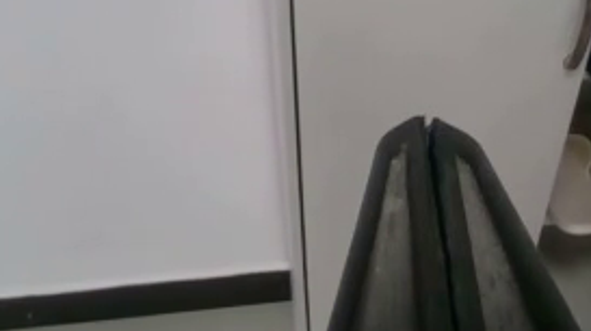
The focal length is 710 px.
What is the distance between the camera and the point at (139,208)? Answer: Approximately 115.4 cm.
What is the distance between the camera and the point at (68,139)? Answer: Approximately 105.2 cm.
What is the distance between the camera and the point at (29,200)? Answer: Approximately 112.0 cm.
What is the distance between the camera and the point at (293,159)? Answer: Approximately 65.7 cm.
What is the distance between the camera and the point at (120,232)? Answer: Approximately 118.4 cm.
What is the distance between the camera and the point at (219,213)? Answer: Approximately 117.4 cm.
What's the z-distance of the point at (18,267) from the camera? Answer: About 121.6 cm from the camera.
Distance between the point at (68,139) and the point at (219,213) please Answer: That's roughly 26.2 cm.
